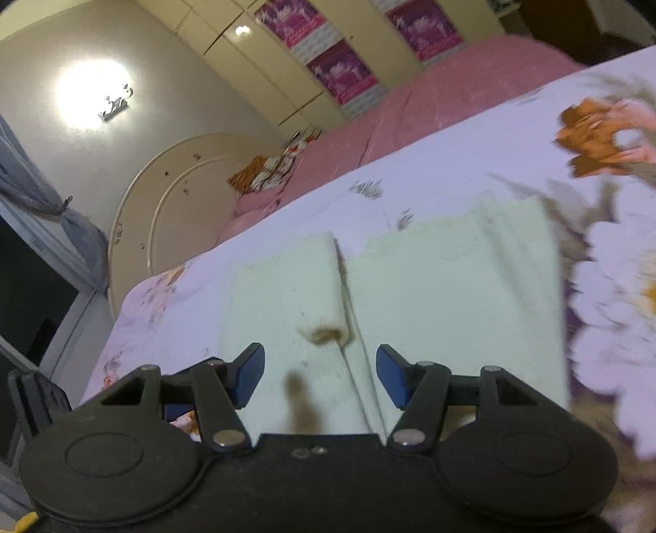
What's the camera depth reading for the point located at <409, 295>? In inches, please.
7.8
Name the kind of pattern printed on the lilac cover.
Large flowers
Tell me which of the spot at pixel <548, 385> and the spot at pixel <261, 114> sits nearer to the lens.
spot at pixel <548, 385>
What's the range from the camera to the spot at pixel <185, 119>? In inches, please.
70.1
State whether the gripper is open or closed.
Open
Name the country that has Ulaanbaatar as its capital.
Ulaanbaatar is the capital of Mongolia.
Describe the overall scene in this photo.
A bedroom is seen at a tilt, with pale folded cloth lying on a lilac floral cover in front of a dark gripper. Behind it are a pink-covered bed with a cream headboard, a lit wall lamp and a window with a grey-blue curtain. Cream panels with purple and white printed pieces on them line the wall near the top.
